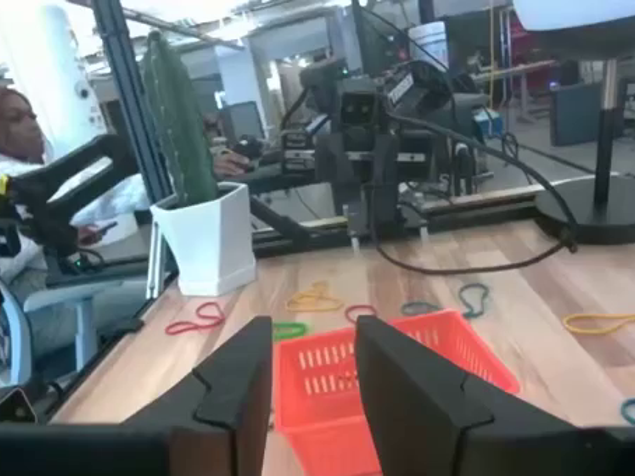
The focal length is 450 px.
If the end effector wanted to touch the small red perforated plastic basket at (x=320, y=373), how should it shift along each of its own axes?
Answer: 3.0 centimeters right, 17.3 centimeters down and 22.9 centimeters forward.
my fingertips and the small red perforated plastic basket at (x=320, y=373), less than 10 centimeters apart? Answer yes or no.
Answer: No.
